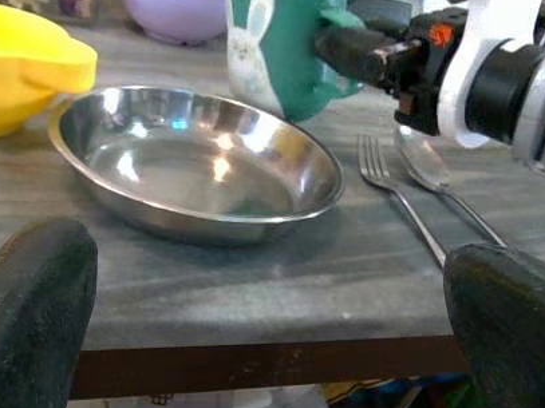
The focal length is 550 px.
Q1. Okay, the point at <279, 363> versus the fork @ <403, 202>: which one's closer to the camera?
A1. Closer: the point at <279, 363>

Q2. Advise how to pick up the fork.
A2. grip it by the handle

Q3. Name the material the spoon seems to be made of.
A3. shiny metal

Q4. The point at <312, 15> is how far from the camera in metres?
A4. I'd say 0.33 m.

Q5. What's the distance to the point at <478, 111> from the camera position in metres?
A5. Somewhere near 0.26 m.

Q6. Which of these is closer to the viewer: the point at <328, 249> or the point at <525, 79>?
A6. The point at <525, 79>, I think.

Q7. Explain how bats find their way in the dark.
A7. Many bats use echolocation, making high-pitched calls and listening for the echoes.

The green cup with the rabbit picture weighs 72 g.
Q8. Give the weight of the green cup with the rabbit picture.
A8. 72 g

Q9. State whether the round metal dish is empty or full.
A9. empty

